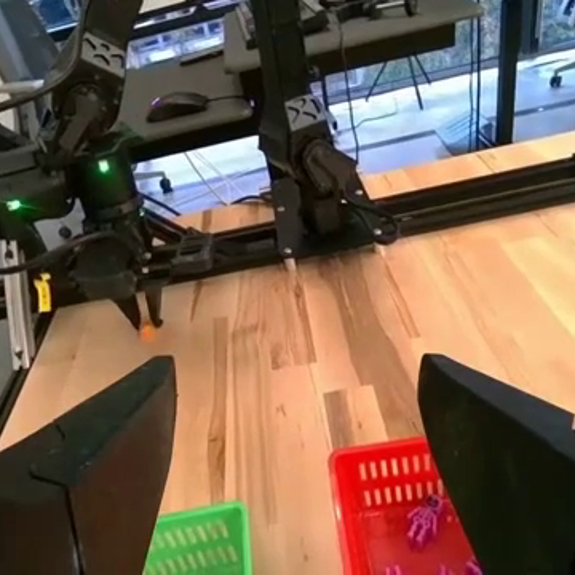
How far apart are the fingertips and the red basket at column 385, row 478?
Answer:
27.3 centimeters
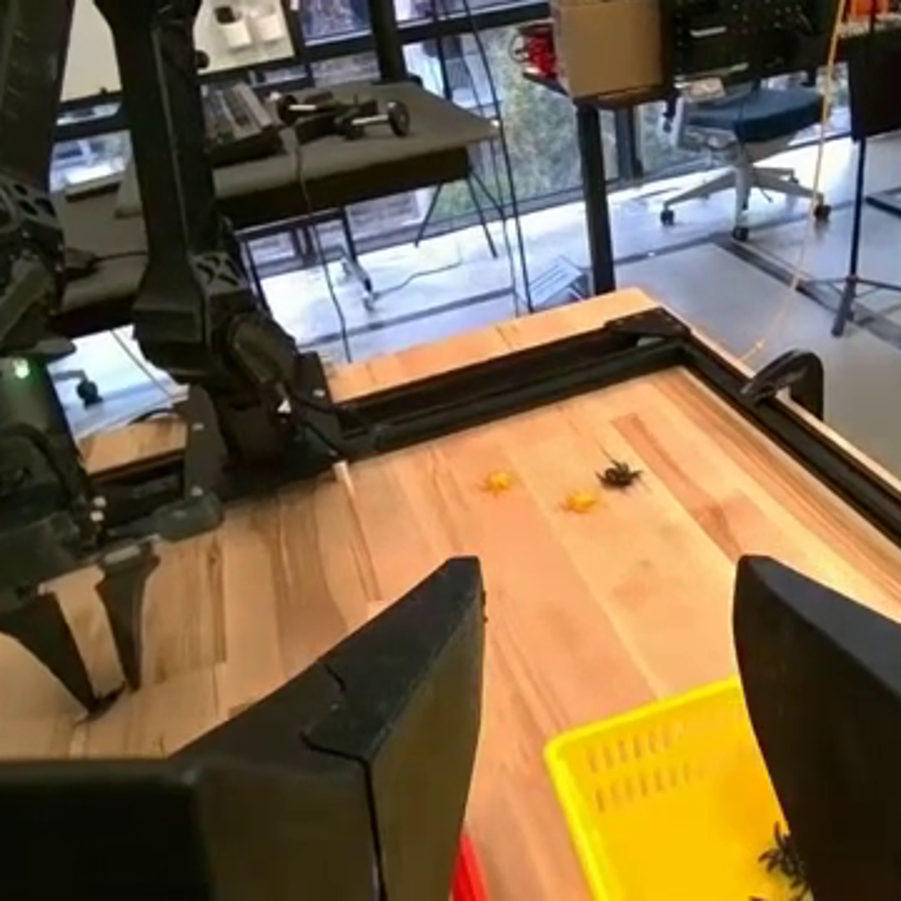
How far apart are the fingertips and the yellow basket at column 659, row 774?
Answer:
29.4 centimeters
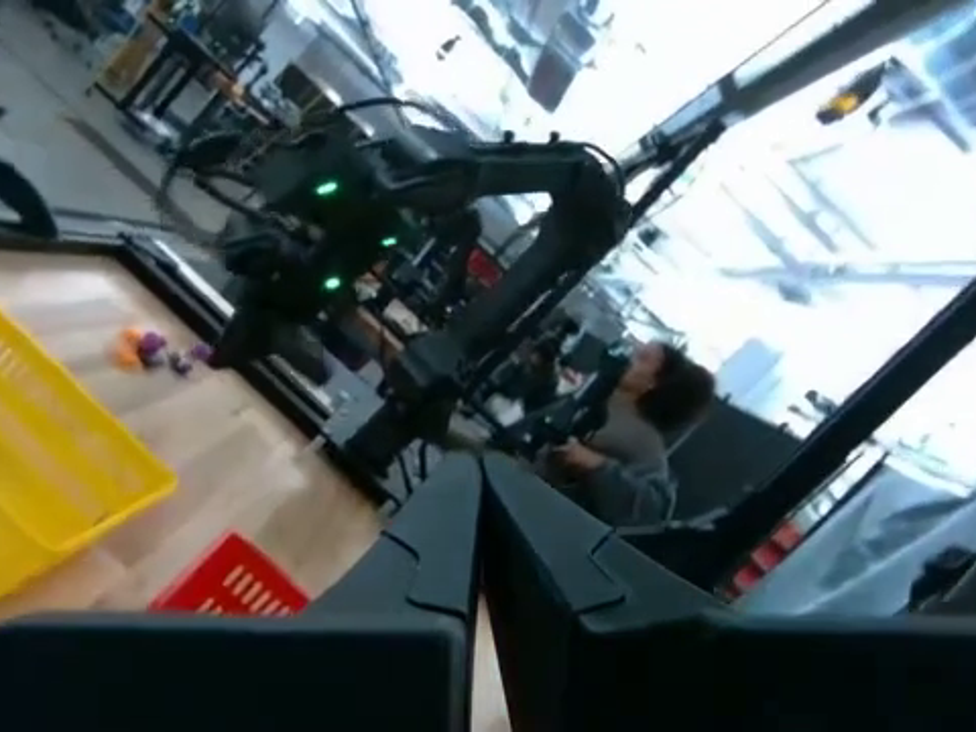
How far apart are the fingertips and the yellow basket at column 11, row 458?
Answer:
35.6 centimeters
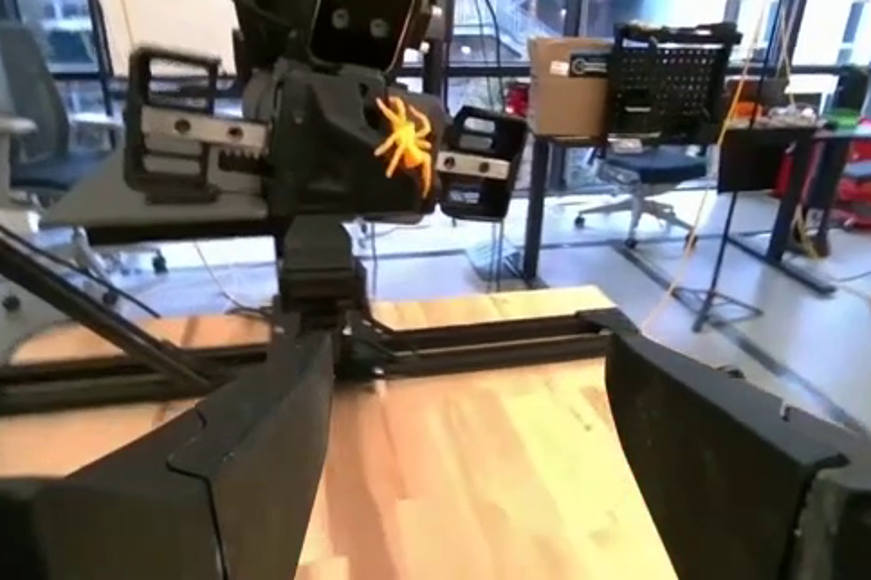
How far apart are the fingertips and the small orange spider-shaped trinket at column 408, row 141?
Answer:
11.9 centimeters
